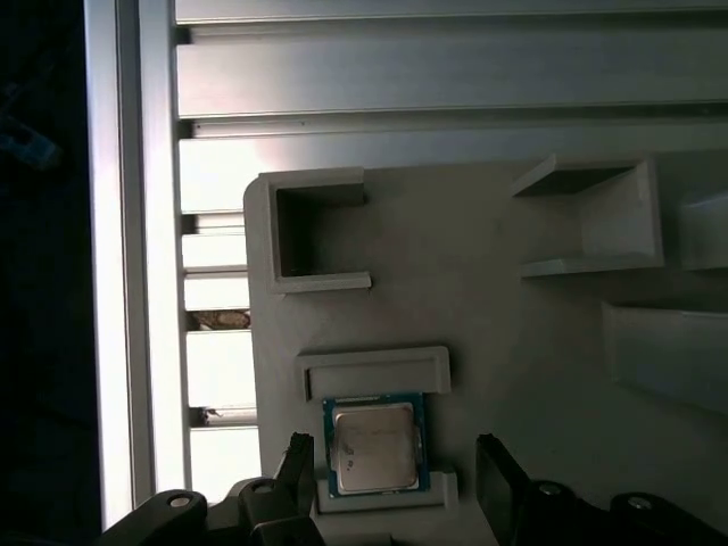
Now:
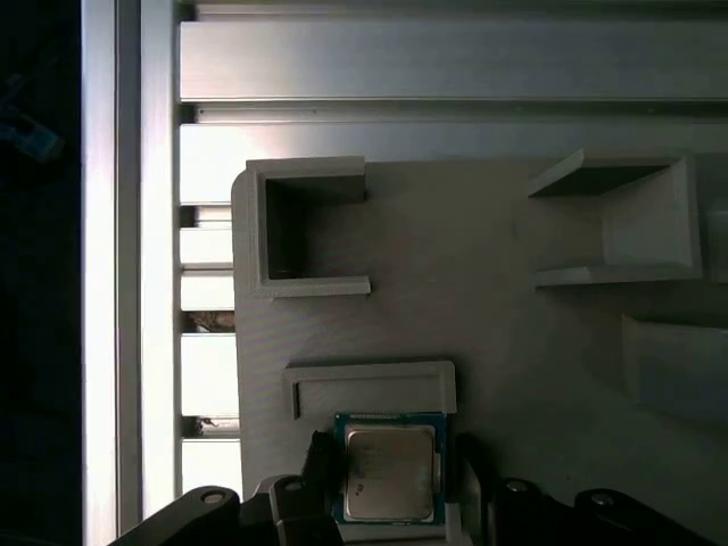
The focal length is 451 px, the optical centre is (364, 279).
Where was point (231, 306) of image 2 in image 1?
[236, 304]
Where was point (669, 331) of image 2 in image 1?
[641, 316]
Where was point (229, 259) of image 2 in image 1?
[235, 262]
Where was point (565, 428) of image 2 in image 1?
[551, 410]
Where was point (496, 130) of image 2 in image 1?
[476, 135]
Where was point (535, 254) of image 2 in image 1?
[516, 249]
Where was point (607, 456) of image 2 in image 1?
[591, 435]
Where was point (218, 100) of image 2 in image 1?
[215, 116]
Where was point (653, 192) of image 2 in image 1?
[620, 189]
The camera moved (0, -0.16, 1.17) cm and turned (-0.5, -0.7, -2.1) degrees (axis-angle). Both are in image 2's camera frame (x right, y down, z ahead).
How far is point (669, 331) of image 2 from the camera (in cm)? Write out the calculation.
In image 1: (641, 316)
Lens distortion: small
With the camera's turn undone = (641, 316) rotated by (0.5, 0.7, 2.1) degrees = (647, 323)
Disparity in x = 647 − 669 = -22 px
Pixels from centre = 647 − 364 = 283 px
Depth = (focal length × move right − pixels from centre × move ahead) ÷ disparity = (451 × 0 − 283 × 1.17) ÷ (-22) = (0 − 331.11) ÷ (-22) = -331.11 ÷ (-22) = 15.1 cm
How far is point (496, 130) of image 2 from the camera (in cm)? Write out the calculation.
In image 1: (476, 135)
Lens distortion: small
With the camera's turn undone = (476, 135) rotated by (0.5, 0.7, 2.1) degrees = (488, 135)
Disparity in x = 488 − 496 = -8 px, too small to triangulate
Estimated depth ≈ 17.2 cm
